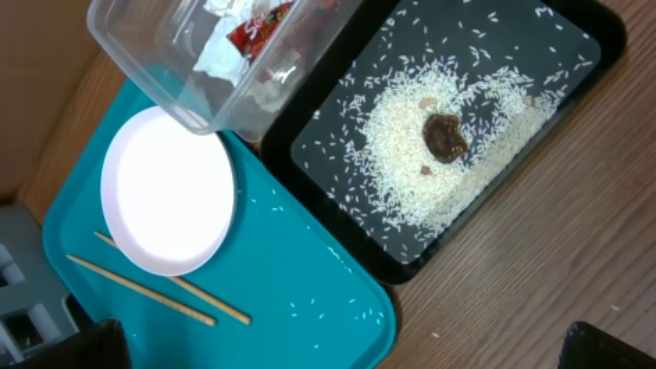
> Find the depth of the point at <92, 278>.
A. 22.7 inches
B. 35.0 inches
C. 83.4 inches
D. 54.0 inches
A
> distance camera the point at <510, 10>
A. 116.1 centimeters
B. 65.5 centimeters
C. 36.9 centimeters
C
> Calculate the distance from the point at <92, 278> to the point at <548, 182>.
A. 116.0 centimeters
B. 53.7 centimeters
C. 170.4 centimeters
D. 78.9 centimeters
B
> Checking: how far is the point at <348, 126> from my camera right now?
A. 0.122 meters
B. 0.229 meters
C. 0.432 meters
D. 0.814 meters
C
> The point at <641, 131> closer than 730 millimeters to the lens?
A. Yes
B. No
A
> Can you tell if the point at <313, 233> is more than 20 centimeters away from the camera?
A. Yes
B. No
A
